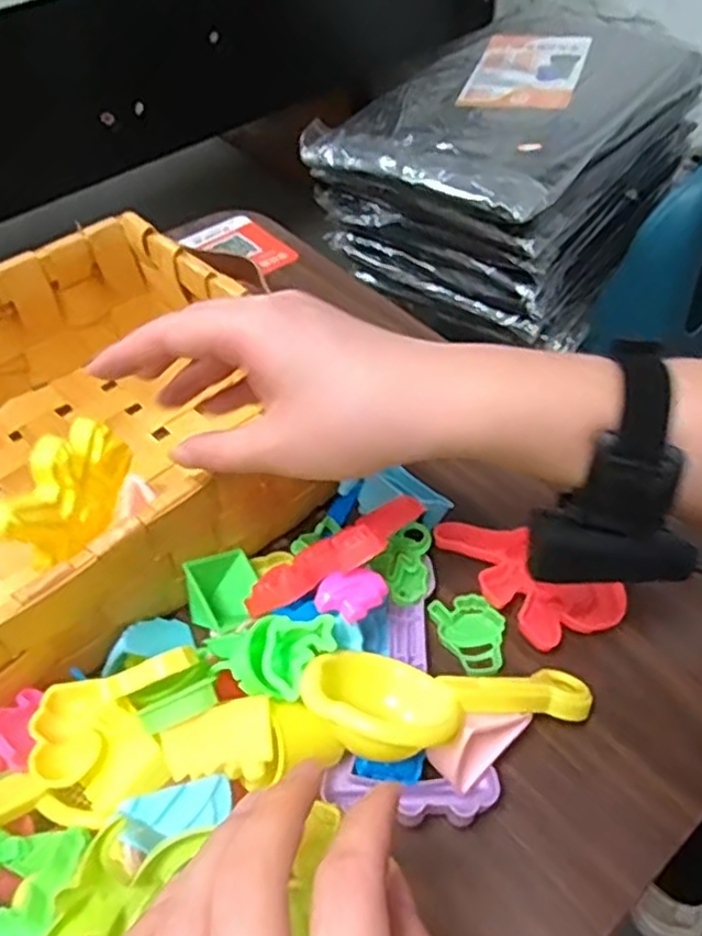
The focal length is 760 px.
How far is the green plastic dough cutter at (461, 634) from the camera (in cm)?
41.0
